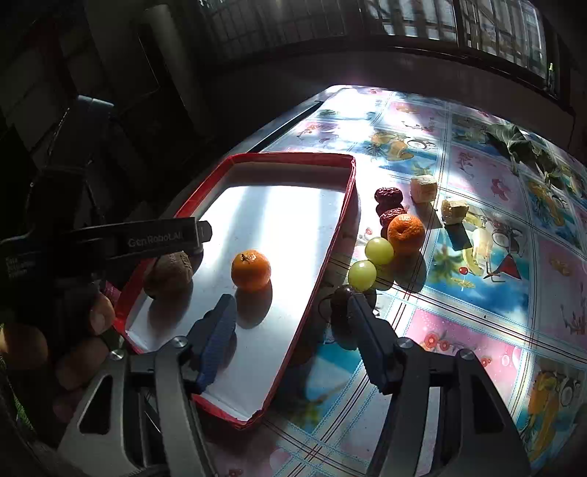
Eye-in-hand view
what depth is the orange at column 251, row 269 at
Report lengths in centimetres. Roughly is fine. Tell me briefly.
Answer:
19 cm or so.
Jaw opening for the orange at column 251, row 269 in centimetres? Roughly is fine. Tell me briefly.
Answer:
I'd say 3 cm.
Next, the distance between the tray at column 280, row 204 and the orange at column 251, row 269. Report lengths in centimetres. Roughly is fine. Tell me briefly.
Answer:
Around 11 cm, point to point.
